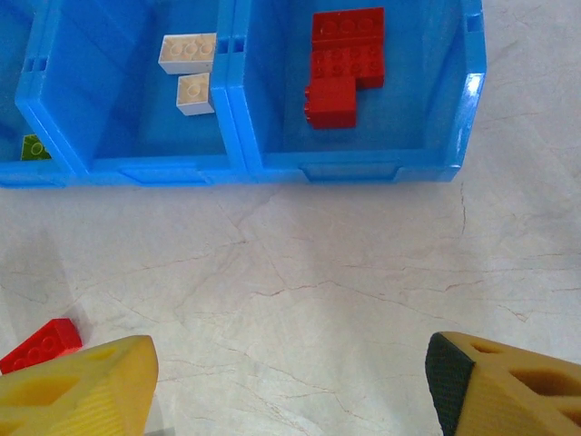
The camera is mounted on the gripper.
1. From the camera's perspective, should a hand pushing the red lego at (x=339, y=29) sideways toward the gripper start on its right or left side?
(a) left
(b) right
b
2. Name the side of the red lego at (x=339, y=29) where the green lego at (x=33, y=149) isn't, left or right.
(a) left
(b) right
b
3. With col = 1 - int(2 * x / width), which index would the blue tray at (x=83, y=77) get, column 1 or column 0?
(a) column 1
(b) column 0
a
